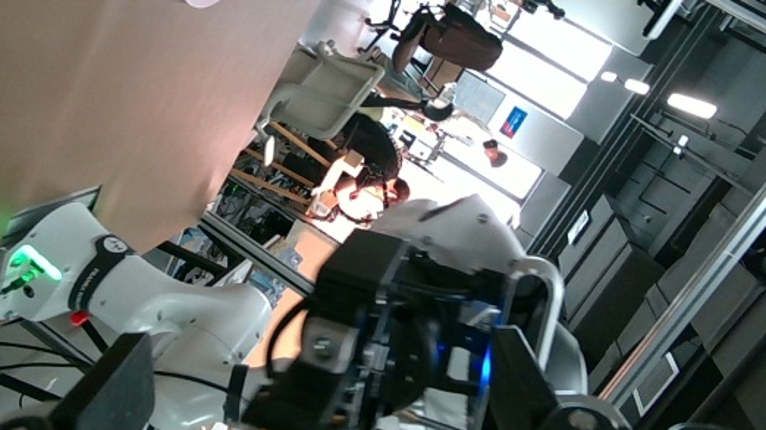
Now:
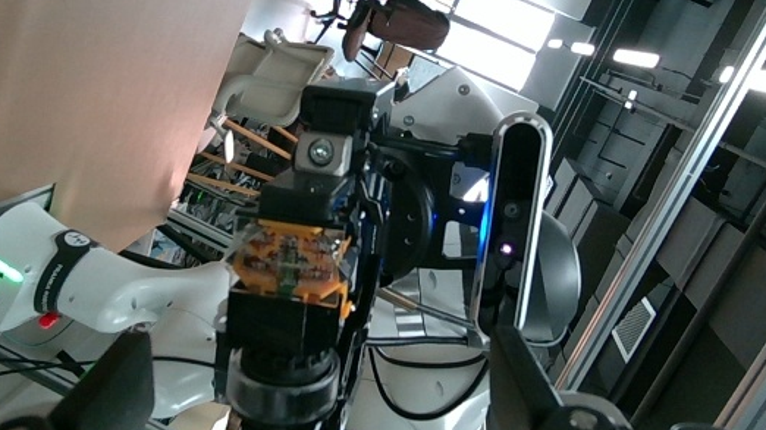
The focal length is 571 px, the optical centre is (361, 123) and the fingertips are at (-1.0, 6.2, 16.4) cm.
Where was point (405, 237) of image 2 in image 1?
[408, 374]
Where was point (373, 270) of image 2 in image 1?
[374, 412]
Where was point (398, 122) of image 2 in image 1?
[416, 240]
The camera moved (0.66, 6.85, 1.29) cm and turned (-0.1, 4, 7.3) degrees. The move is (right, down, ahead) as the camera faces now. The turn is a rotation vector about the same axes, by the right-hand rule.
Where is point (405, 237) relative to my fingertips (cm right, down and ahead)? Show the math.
In image 1: (408, 374)
Lens distortion: small
With the camera's turn undone = (408, 374) rotated by (0.1, -4, -7.3) degrees = (399, 366)
Shift in y = 366 - 237 = 129 px
Pixels from centre = 366 - 123 = 243 px
Depth = (focal length * move down - pixels from centre * move ahead) / shift = (571 * 6.85 - 243 * 1.29) / 129 = (3911.35 - 313.47) / 129 = 3597.88 / 129 = 27.9 cm
Right of the camera = (x - centre x) * depth / focal length = (405 - 361) * 27.9 / 571 = 2.1 cm
Down from the camera = (y - centre y) * depth / focal length = (237 - 123) * 27.9 / 571 = 5.6 cm
From the fingertips = (right, down, depth) - fingertips = (2.1, 5.6, 27.9) - (-1.0, 6.2, 16.4) = (3.1, -0.6, 11.5) cm
Between the fingers? no
